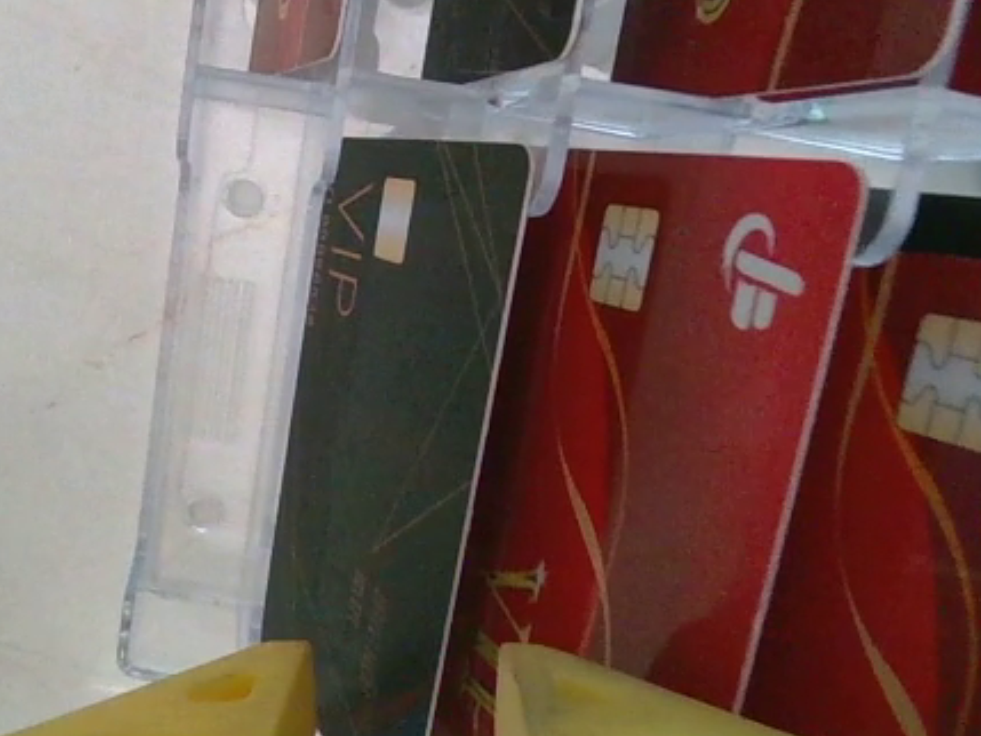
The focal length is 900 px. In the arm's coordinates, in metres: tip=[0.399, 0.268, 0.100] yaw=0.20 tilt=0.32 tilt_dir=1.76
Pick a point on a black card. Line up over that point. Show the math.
Black card: at (399, 478)
Spot straight below the gripper: (405, 629)
Gap right in the picture ≈ -0.001 m
Gap up in the picture ≈ 0.016 m
Picture right, in the arm's axes = (cos(yaw), sin(yaw)) = (cos(0.20), sin(0.20)) = (0.980, 0.199)
Picture up, in the arm's axes = (-sin(yaw), cos(yaw)) = (-0.199, 0.980)
Move = gap right × picture right + gap up × picture up = -0.001 × (0.980, 0.199) + 0.016 × (-0.199, 0.980) = (-0.004, 0.015) m
Target = tip + move = (0.399, 0.268) + (-0.004, 0.015) = (0.395, 0.283) m
Distance to move = √((-0.004)² + 0.015²) = 0.016 m
Lined up to begin with (within 0.02 m)? 0.016 < 0.02, so yes
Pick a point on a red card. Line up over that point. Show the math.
Red card: at (696, 478)
Spot straight below the gripper: (405, 629)
Gap right in the picture ≈ 0.027 m
Gap up in the picture ≈ 0.024 m
Picture right, in the arm's axes = (cos(yaw), sin(yaw)) = (cos(0.20), sin(0.20)) = (0.980, 0.199)
Picture up, in the arm's axes = (-sin(yaw), cos(yaw)) = (-0.199, 0.980)
Move = gap right × picture right + gap up × picture up = 0.027 × (0.980, 0.199) + 0.024 × (-0.199, 0.980) = (0.022, 0.029) m
Target = tip + move = (0.399, 0.268) + (0.022, 0.029) = (0.421, 0.297) m
Distance to move = √(0.022² + 0.029²) = 0.036 m
Lined up to begin with (within 0.02 m)? 0.036 ≥ 0.02, so no
